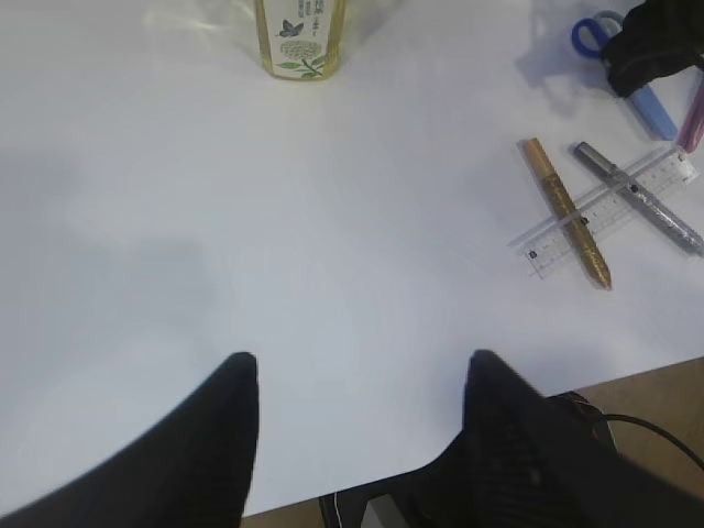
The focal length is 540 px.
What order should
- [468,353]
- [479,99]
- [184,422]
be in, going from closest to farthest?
[184,422], [468,353], [479,99]

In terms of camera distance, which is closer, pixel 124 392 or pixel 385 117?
pixel 124 392

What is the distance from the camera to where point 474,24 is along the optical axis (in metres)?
0.45

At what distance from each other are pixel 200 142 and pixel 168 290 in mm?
113

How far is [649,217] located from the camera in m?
0.43

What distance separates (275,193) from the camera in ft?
1.33

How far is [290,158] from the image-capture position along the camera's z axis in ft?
1.35

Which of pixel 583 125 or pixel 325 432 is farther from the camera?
pixel 583 125

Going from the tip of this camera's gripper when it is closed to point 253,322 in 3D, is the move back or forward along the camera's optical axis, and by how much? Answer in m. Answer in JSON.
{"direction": "forward", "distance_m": 0.265}

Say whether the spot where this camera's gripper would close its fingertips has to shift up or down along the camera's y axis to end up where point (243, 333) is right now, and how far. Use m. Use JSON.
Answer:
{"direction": "down", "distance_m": 0.030}

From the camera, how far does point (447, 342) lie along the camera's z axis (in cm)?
39.8

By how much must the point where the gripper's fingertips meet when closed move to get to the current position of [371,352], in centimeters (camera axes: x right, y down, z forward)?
(1.1, 4.5, 27.0)

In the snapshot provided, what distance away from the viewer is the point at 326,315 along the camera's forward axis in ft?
1.29

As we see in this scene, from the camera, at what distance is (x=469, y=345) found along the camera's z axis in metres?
0.40

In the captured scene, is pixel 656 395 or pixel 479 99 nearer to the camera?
pixel 479 99

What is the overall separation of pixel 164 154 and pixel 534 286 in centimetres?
29.4

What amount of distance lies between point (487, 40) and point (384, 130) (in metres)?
0.12

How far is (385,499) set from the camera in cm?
83.7

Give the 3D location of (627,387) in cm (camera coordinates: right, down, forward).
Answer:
(59.7, 30.7, 118.5)

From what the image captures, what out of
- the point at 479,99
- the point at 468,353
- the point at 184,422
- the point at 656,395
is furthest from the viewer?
the point at 656,395

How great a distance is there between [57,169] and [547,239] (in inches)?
14.43

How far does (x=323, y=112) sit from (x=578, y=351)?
264 mm

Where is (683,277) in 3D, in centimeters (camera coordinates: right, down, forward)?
(25.8, 2.5, 42.6)

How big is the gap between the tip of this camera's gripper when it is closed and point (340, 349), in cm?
27.2

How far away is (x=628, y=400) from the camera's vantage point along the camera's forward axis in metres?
1.18

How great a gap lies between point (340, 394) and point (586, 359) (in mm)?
186

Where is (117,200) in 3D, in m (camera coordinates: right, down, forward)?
(-0.169, -0.033, 0.392)
